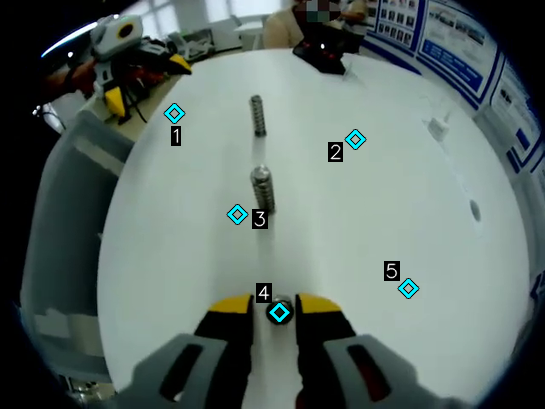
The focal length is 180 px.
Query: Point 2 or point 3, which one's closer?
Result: Point 3
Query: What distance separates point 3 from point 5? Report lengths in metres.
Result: 0.19 m
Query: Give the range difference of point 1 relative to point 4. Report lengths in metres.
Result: 0.19 m
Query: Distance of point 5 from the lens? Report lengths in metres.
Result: 0.13 m
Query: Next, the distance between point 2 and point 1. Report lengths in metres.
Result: 0.33 m
